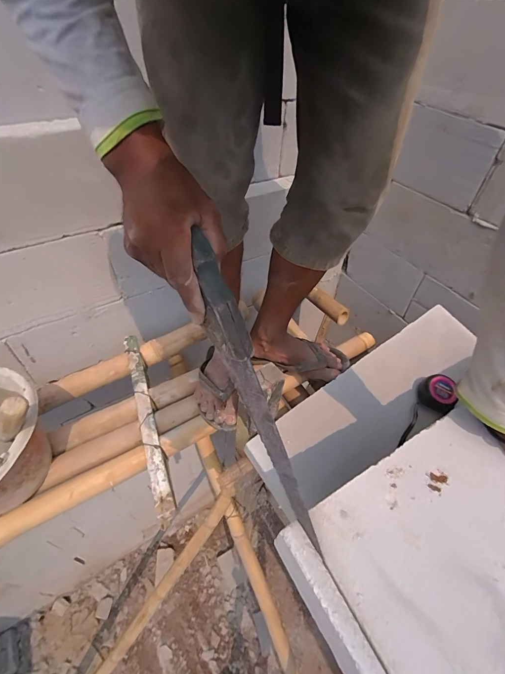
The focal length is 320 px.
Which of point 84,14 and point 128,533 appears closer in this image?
point 84,14

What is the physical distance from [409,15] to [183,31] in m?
0.255

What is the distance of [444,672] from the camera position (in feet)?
0.899

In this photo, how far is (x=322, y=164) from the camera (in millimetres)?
461

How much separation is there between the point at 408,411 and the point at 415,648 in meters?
0.446

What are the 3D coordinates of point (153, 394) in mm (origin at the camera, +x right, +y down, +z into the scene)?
(-231, 134, 756)

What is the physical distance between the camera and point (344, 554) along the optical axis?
0.322 m

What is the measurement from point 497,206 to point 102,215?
0.956 meters

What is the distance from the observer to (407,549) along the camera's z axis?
13.12 inches

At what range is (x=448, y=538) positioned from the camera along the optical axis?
34.1 centimetres

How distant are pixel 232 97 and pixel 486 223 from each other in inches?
30.03

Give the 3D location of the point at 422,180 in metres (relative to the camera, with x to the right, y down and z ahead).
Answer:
(0.501, -0.461, 0.943)

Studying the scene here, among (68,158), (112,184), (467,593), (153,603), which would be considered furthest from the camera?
(153,603)

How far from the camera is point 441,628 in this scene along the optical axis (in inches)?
11.64

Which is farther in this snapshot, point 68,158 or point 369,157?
point 68,158

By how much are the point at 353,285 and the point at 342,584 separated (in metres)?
1.275

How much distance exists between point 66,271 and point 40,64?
1.295ft

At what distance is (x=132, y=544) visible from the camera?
2.389 m

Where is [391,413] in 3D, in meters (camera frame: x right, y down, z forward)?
(0.289, 0.159, 0.673)

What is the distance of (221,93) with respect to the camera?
388 millimetres

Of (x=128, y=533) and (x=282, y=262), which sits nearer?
(x=282, y=262)

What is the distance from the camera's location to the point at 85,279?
2.636ft

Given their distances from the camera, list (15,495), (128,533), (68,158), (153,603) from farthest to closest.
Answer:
(128,533), (153,603), (68,158), (15,495)
